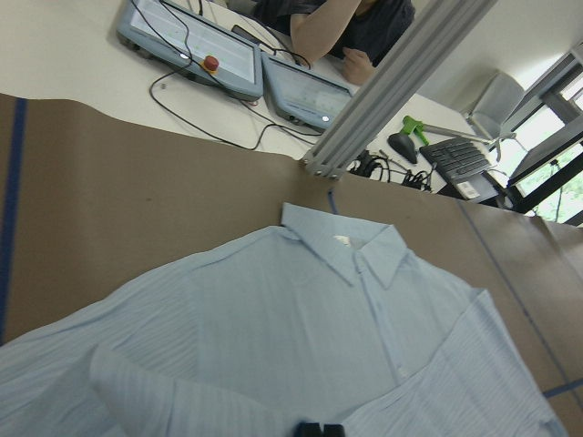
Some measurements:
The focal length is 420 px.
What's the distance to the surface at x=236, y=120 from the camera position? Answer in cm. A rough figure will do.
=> 82
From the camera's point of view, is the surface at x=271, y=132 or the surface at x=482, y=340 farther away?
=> surface at x=271, y=132
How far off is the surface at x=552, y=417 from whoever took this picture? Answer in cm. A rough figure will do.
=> 59
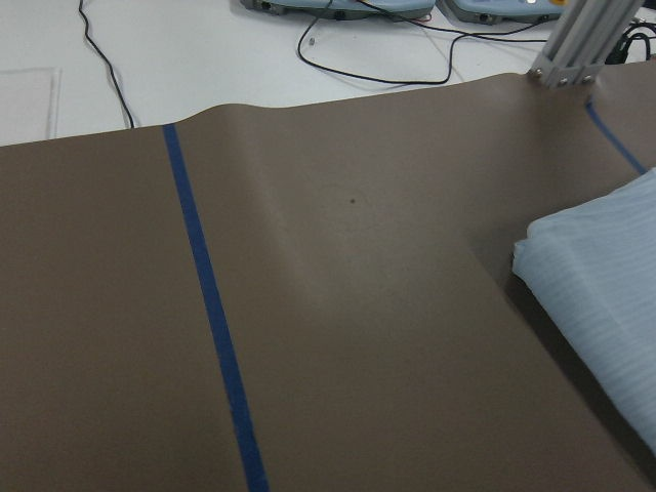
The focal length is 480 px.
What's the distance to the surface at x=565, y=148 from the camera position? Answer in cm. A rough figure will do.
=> 44
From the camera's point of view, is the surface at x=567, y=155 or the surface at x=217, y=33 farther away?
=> surface at x=217, y=33
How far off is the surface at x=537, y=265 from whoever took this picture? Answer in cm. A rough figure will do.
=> 34
